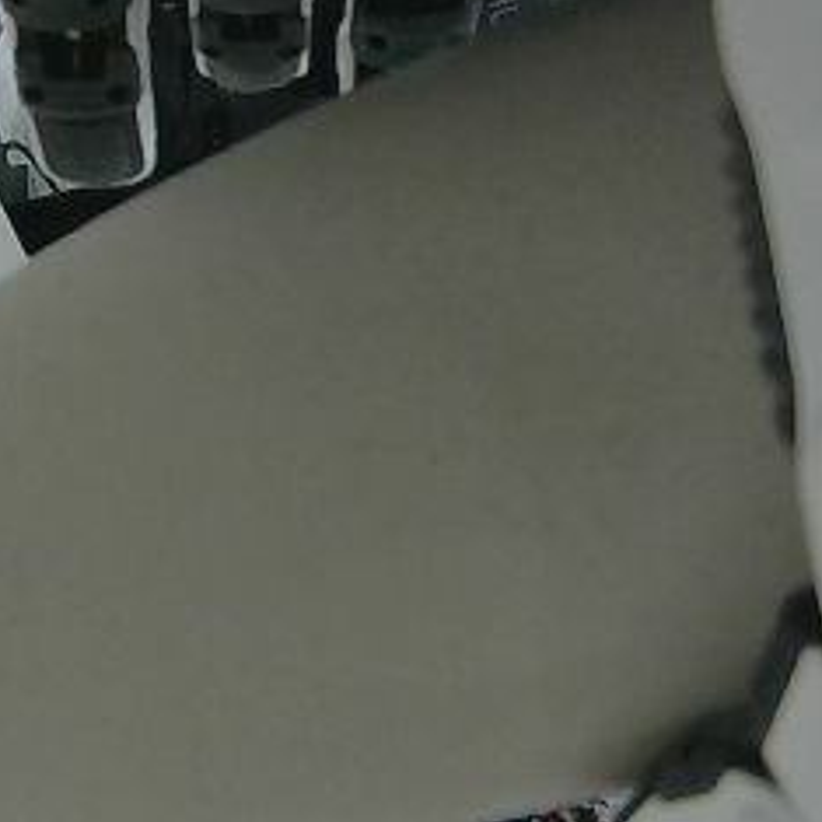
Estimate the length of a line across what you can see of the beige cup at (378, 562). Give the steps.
Real size ≈ 5.4 cm
Edges: (216, 158), (481, 820)
Size in pixels = sqrt((481 - 216)^2 + (820 - 158)^2) = 713 px
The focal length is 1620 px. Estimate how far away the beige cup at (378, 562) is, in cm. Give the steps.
Depth = focal length * real size / size in pixels = 1620 * 5.4 / 713 = 12.3 cm
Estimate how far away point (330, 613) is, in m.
0.116
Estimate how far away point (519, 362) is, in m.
0.109
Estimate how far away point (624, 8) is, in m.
0.114
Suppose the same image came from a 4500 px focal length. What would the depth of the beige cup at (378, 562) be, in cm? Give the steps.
Depth = focal length * real size / size in pixels = 4500 * 5.4 / 713 = 34.1 cm
